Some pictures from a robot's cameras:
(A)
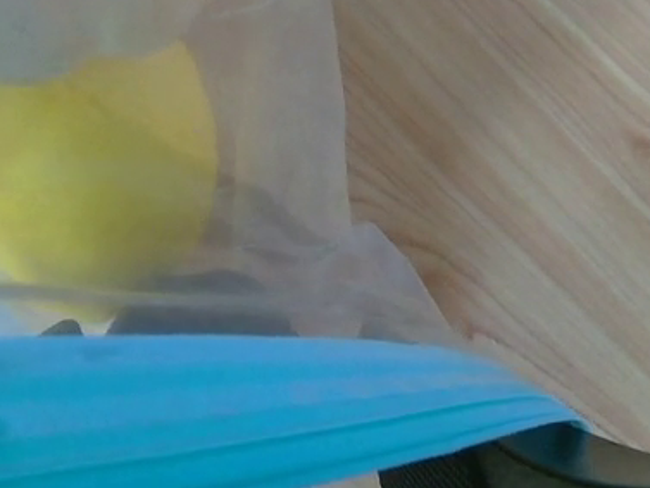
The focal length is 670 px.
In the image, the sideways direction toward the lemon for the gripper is left.
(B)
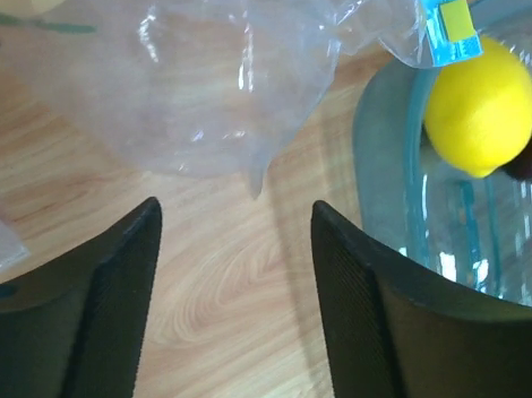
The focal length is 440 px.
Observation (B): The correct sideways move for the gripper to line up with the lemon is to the right.
